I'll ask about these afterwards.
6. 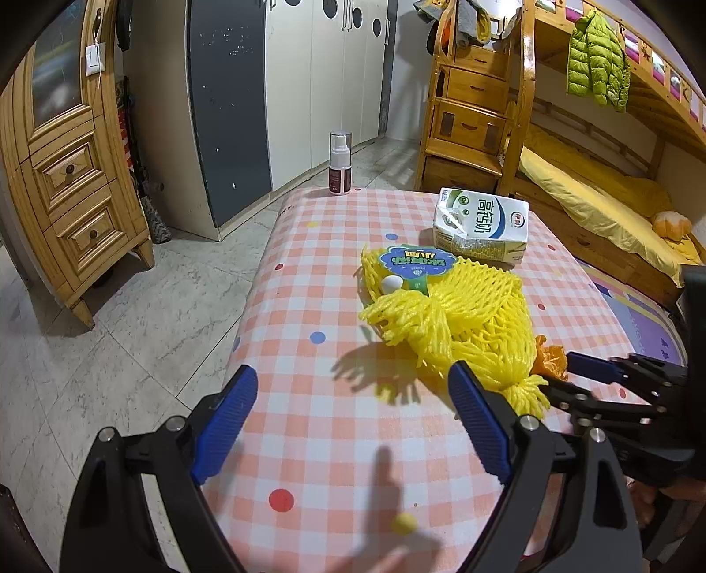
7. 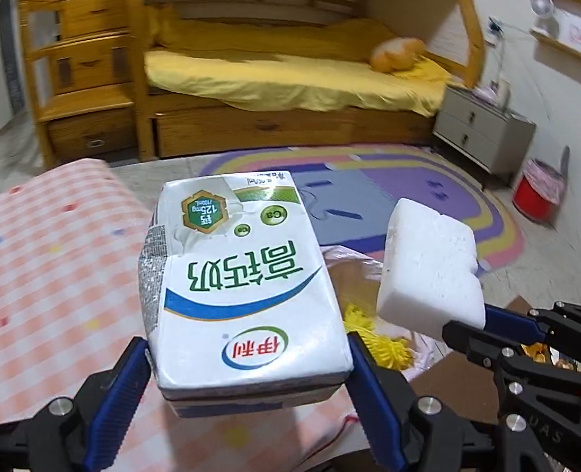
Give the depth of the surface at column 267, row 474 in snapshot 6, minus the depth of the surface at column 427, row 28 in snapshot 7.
-70.5 inches
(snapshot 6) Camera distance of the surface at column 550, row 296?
9.9 inches
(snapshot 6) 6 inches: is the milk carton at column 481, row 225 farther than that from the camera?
yes
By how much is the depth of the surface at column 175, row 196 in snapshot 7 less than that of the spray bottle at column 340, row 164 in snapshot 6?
8.3 inches
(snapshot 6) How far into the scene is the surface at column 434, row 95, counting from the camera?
37.6 inches
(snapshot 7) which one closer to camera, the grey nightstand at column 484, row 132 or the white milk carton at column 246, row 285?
the white milk carton
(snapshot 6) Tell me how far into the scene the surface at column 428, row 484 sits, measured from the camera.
5.1 inches
